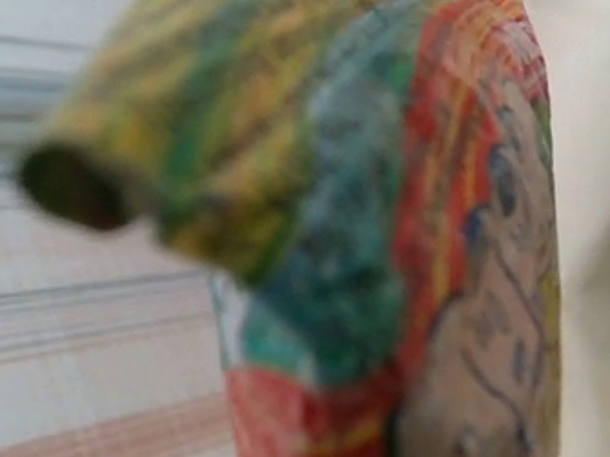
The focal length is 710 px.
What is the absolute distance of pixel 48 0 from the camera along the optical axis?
506 mm

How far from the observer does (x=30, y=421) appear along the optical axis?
1.399 ft

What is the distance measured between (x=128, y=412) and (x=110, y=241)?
0.139m

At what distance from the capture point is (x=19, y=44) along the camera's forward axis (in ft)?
1.715

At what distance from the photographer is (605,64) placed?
27.8 cm

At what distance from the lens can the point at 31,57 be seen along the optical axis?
535 millimetres

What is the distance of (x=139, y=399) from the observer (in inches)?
18.25

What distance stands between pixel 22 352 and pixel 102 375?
48 mm

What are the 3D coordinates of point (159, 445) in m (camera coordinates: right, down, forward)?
(-0.087, 0.132, 0.448)

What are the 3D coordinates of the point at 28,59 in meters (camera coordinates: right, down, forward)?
(-0.196, -0.121, 0.534)

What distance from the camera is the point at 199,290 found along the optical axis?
0.545m

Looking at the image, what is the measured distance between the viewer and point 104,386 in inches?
18.08

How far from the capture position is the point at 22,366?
44.7 cm

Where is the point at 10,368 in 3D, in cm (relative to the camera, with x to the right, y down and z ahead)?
(-17.2, 8.2, 44.3)
